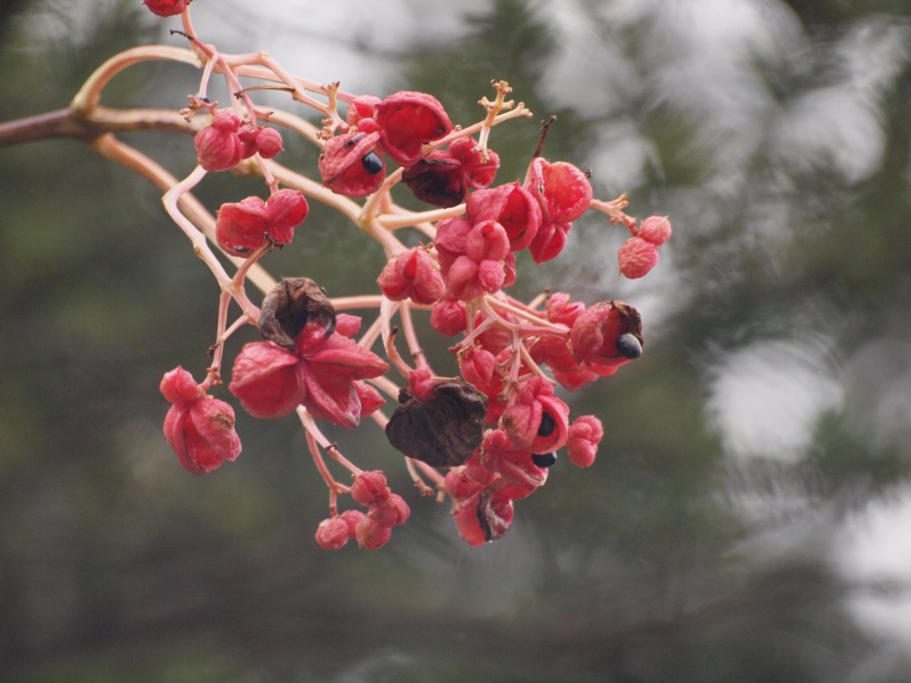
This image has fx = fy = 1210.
wondering how long the wrinkled red capsule at x=197, y=424 is -> 15 mm
So how far is the brown dried seed pod at x=439, y=424 from the small red bud at x=220, y=143? -> 49 mm
The brown dried seed pod at x=439, y=424: how wide? -> 14 mm
What does the wrinkled red capsule at x=197, y=424 measure across? -> 10 mm
What width must the gripper clear to close on the red seed pod at x=556, y=204? -> 10 mm
Roughly how long would you say the red seed pod at x=556, y=204 is? -> 15 mm
